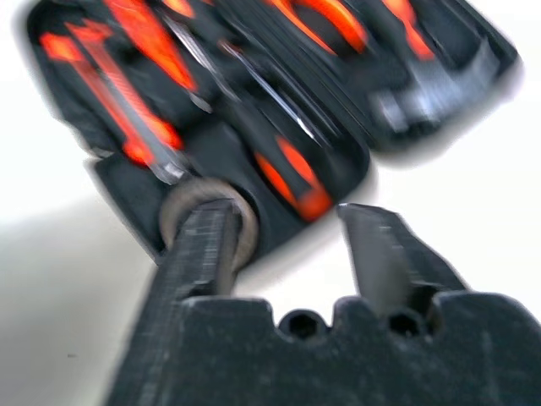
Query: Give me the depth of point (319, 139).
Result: 0.219 metres
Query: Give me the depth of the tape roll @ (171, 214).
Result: 0.193 metres
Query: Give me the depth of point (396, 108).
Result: 0.228 metres
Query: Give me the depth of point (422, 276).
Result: 0.073 metres
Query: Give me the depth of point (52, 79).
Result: 0.221 metres
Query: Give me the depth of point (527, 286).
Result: 0.208 metres
